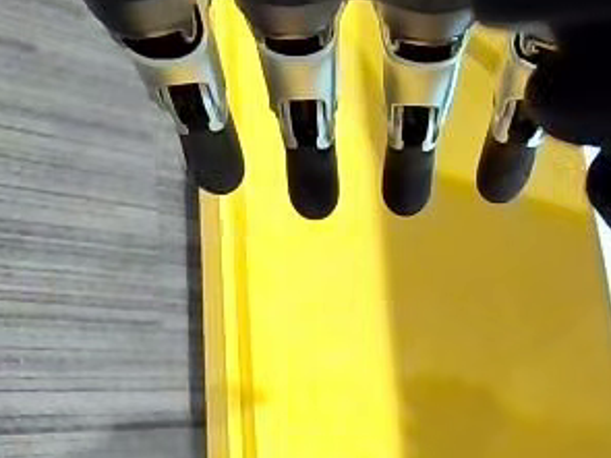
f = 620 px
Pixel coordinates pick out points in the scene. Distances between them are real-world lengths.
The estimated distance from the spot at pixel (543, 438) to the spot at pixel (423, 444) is 130 mm.
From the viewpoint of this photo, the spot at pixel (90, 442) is 578 mm away.
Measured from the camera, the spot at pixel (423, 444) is 461 mm away.
